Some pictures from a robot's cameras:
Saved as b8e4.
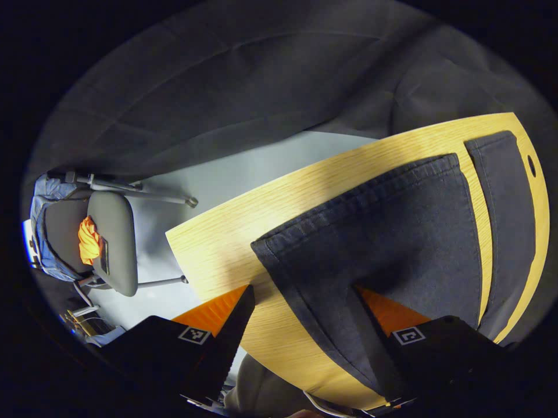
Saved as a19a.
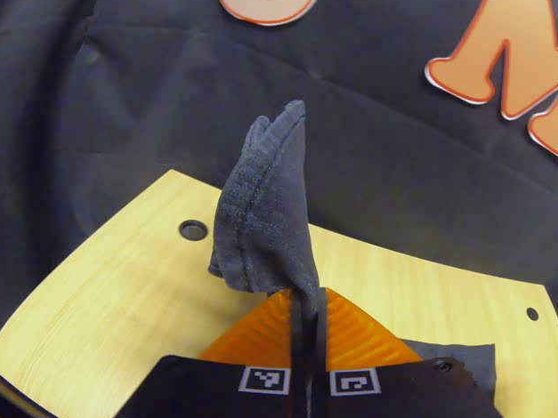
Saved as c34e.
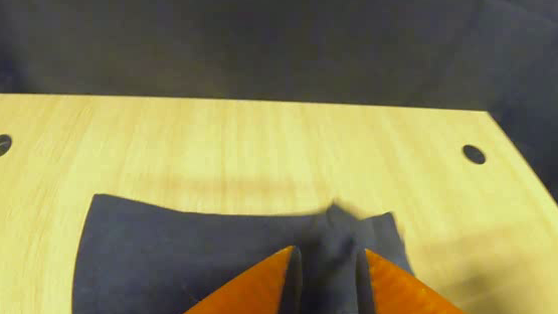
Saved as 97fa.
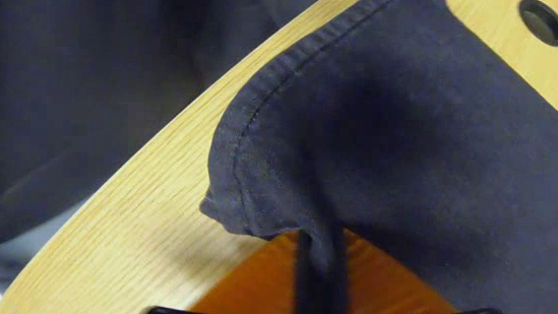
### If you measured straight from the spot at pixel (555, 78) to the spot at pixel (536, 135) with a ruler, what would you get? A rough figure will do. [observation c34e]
About 0.18 meters

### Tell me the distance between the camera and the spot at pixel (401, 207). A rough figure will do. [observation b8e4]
About 0.13 meters

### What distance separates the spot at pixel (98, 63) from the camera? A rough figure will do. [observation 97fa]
About 0.46 meters

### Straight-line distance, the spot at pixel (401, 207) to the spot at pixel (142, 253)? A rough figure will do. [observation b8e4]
About 1.60 meters

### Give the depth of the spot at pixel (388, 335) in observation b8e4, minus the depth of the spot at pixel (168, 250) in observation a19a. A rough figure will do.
-0.38 meters

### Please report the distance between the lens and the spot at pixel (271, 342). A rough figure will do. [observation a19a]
About 0.09 meters

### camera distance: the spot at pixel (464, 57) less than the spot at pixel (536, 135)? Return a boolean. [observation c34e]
True

